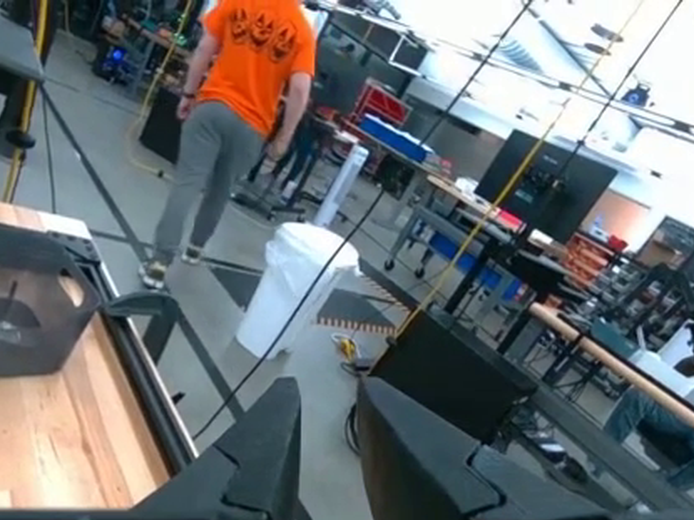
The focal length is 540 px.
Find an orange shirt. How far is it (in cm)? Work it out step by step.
Pixel: (260, 27)
Endpoints: (213, 63), (313, 70)
Span in the image = sqrt((313 - 213)**2 + (70 - 63)**2) = 100 px
Actual span ~ 43.8 cm
Depth = focal length * actual span / span in the image = 540 * 43.8 / 100 = 236.5 cm
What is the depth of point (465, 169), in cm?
464.7
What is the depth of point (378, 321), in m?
3.806
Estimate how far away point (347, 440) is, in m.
2.281
